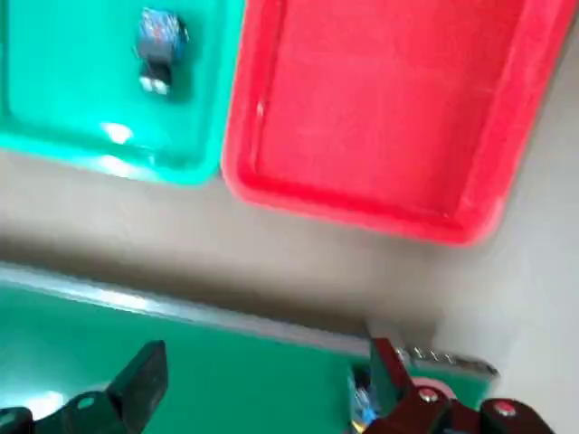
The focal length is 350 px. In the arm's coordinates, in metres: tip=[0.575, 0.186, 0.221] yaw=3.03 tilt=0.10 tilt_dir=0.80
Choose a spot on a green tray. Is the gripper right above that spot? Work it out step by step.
Green tray: at (77, 108)
Going straight down, the gripper lands at: (296, 229)
Gap right in the image ≈ -0.221 m
Gap up in the image ≈ 0.126 m
Image right, in the arm's axes = (cos(yaw), sin(yaw)) = (cos(3.03), sin(3.03)) = (-0.994, 0.111)
Image up, in the arm's axes = (-sin(yaw), cos(yaw)) = (-0.111, -0.994)
Move = gap right × image right + gap up × image up = -0.221 × (-0.994, 0.111) + 0.126 × (-0.111, -0.994) = (0.206, -0.150) m
Target = tip + move = (0.575, 0.186) + (0.206, -0.150) = (0.781, 0.036) m
Length of the move = √(0.206² + (-0.150)²) = 0.255 m
Lined up (within 0.02 m)? 0.255 ≥ 0.02, so no
